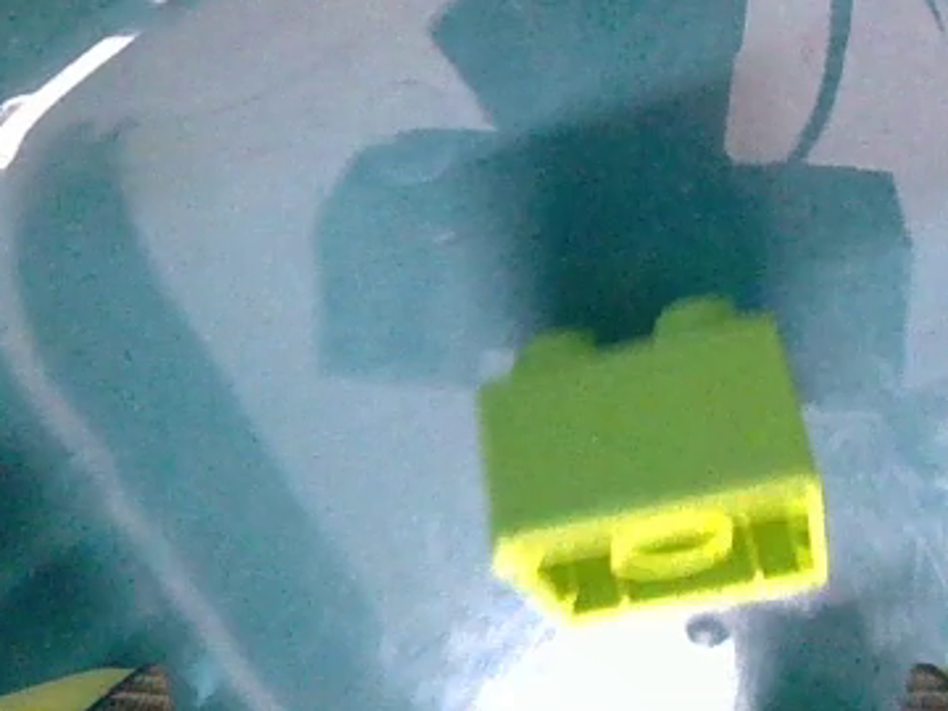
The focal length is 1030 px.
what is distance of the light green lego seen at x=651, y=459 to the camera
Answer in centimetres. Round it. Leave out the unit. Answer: 10
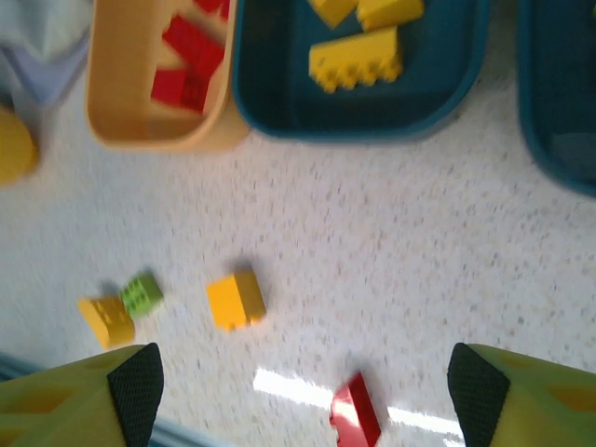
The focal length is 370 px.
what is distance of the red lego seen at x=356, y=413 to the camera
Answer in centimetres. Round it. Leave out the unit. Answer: 25
